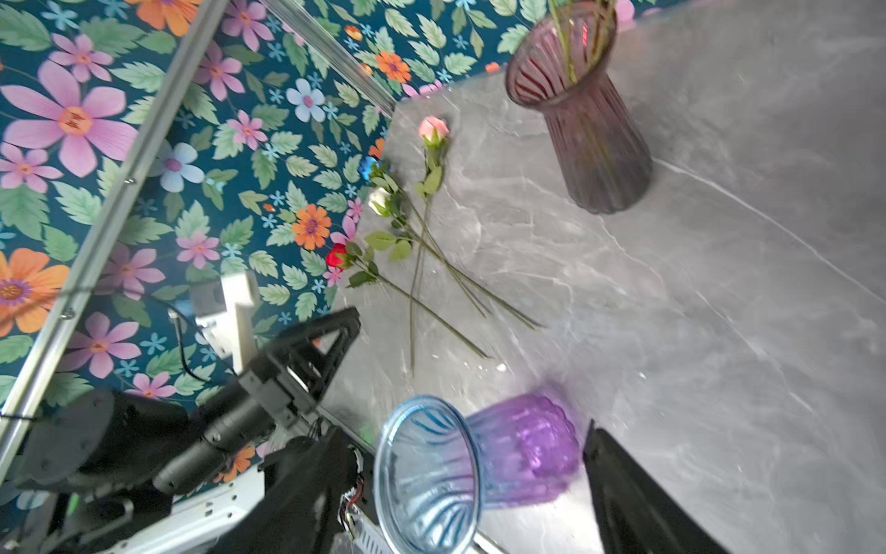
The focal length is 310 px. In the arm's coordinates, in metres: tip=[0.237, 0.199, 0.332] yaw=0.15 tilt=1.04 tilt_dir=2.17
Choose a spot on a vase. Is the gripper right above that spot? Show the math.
Vase: at (601, 148)
Going straight down, the gripper lands at: (639, 430)
Gap right in the image ≈ 0.035 m (as if seen from straight overhead; perspective puts the point's pixel left of the landing spot)
Gap up in the image ≈ 0.249 m
Image right, in the arm's axes = (cos(yaw), sin(yaw)) = (cos(0.15), sin(0.15)) = (0.989, 0.149)
Image up, in the arm's axes = (-sin(yaw), cos(yaw)) = (-0.149, 0.989)
Move = gap right × image right + gap up × image up = 0.035 × (0.989, 0.149) + 0.249 × (-0.149, 0.989) = (-0.002, 0.251) m
Goal = tip + move = (0.237, 0.199) + (-0.002, 0.251) = (0.235, 0.450) m
Distance to move = √((-0.002)² + 0.251²) = 0.251 m
Lined up (within 0.02 m)? 0.251 ≥ 0.02, so no
